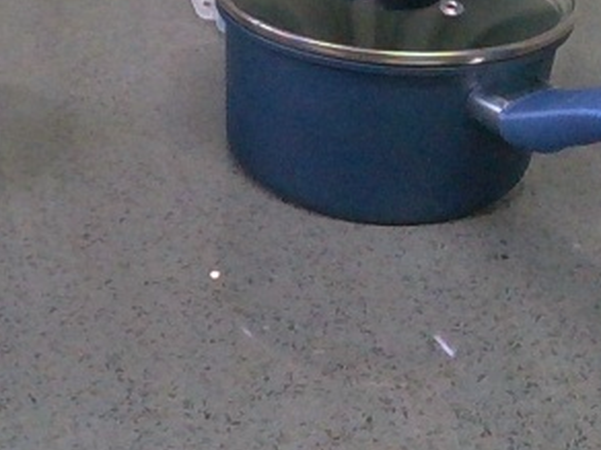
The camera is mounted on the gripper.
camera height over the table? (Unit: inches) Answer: 8.9
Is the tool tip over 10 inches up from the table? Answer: no
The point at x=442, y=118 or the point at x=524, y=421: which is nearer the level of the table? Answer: point at x=524, y=421
